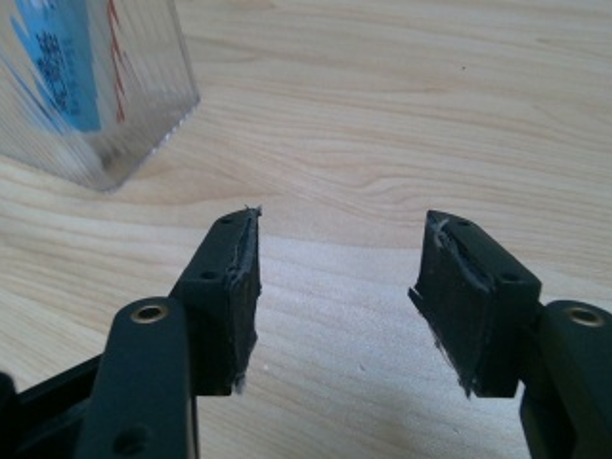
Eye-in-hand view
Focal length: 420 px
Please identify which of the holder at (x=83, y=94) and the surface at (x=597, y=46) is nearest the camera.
the holder at (x=83, y=94)
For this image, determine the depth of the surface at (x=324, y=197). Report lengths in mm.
186 mm
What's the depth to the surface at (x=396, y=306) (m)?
0.153 m
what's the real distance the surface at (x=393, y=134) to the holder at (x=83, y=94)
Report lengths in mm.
138 mm
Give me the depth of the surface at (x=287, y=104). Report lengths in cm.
22.7 cm
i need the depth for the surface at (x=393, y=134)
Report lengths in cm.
20.5 cm
